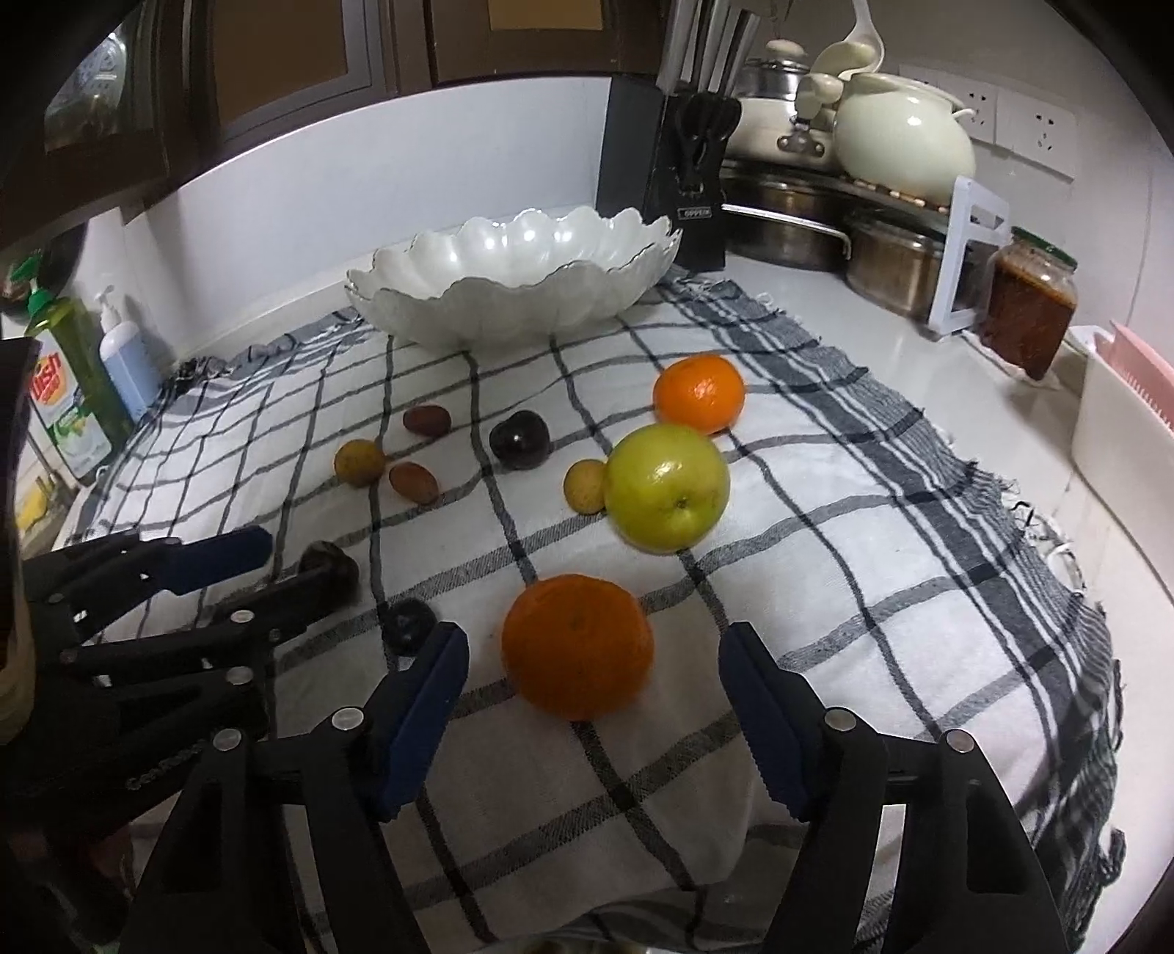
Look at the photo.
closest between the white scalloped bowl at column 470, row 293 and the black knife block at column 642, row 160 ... white scalloped bowl
